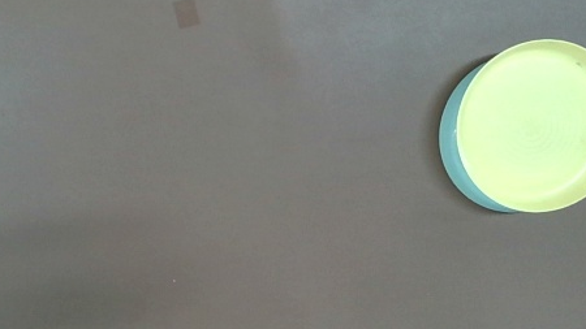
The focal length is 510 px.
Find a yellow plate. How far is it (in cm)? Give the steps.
Position in the image: (543, 116)
Edge pixels: (542, 40), (542, 211)
Size in pixels = 211 - 40 = 171 px
Real size ≈ 18.6 cm
Distance from the camera = focal length · real size / size in pixels = 510 · 18.6 / 171 = 55.5 cm
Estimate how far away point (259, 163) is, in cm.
57.4
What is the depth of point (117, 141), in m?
0.571
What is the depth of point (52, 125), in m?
0.569
